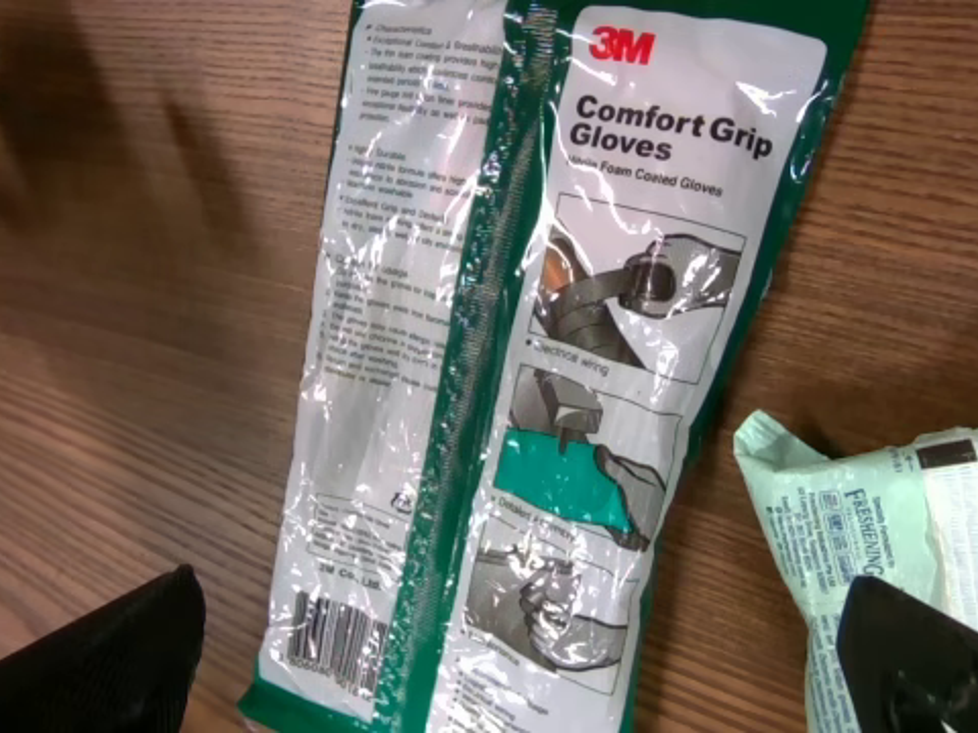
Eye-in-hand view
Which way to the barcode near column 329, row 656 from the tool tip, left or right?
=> left
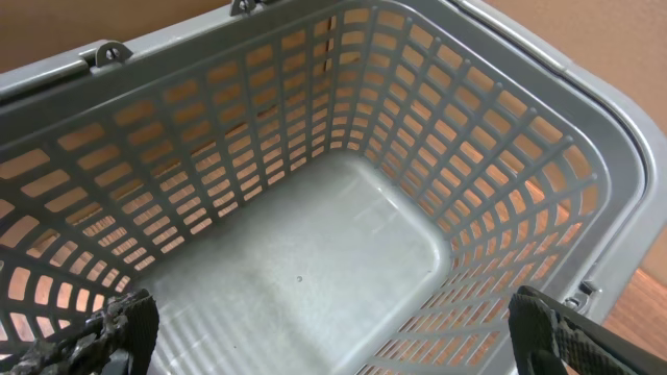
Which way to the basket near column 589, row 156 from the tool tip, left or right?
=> right
